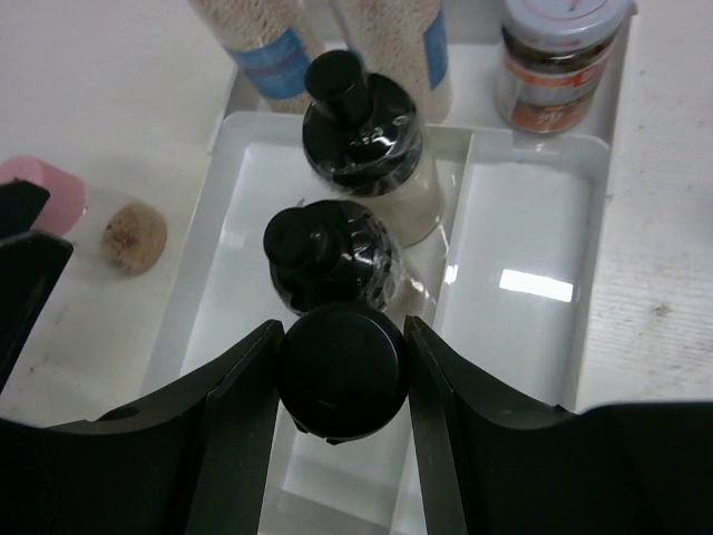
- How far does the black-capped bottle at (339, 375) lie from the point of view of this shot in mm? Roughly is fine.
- about 125 millimetres
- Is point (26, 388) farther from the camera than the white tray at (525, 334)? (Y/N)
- Y
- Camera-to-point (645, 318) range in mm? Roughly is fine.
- about 255 millimetres
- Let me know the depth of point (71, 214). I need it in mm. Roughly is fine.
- about 288 millimetres
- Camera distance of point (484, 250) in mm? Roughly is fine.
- about 285 millimetres
